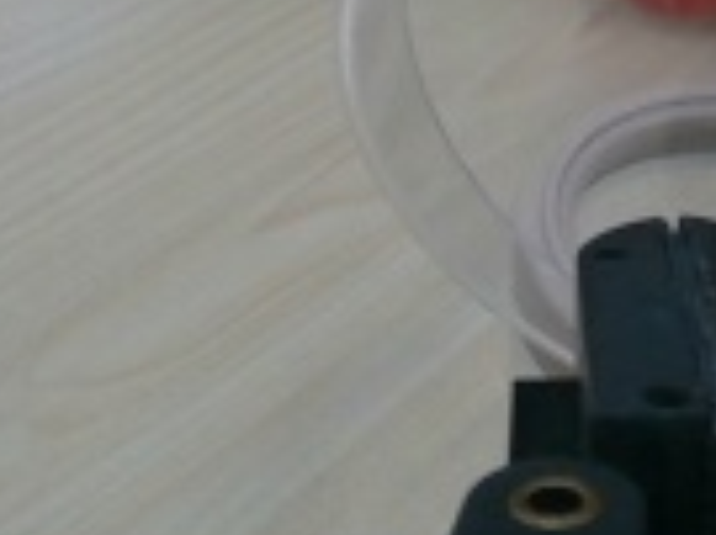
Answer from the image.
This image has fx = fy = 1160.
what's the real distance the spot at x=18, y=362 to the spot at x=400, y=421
91 mm
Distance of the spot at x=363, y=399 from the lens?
277 mm
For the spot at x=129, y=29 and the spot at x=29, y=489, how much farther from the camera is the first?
131 mm
